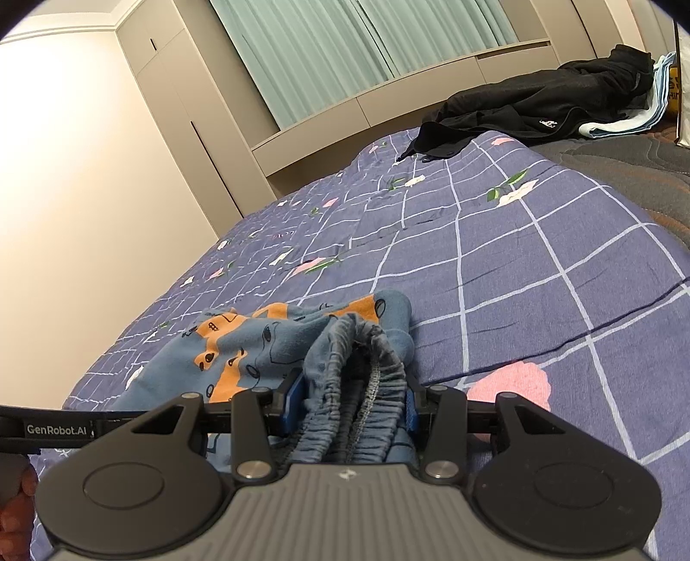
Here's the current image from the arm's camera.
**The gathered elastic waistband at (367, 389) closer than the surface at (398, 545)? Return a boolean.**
False

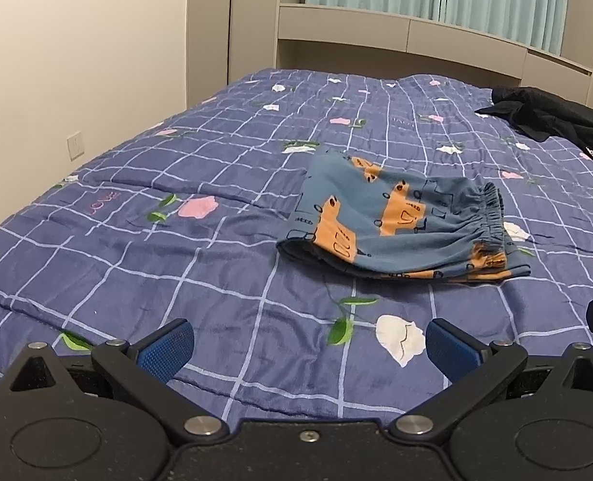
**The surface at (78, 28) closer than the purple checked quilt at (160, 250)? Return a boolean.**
False

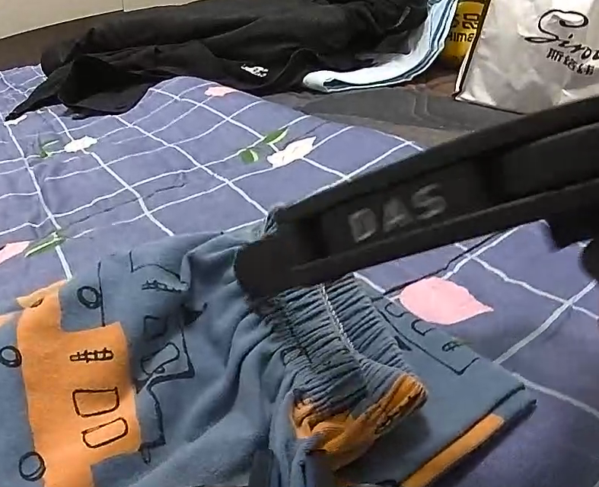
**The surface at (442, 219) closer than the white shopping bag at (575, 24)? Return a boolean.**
True

